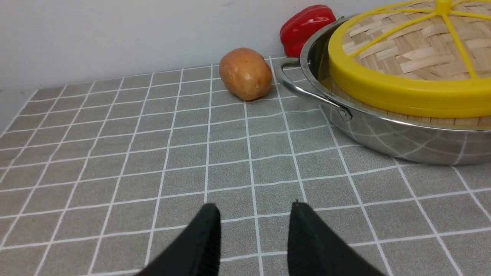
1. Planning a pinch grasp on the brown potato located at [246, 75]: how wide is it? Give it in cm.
6.0 centimetres.
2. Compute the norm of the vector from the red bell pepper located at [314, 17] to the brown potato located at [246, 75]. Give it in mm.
140 millimetres.
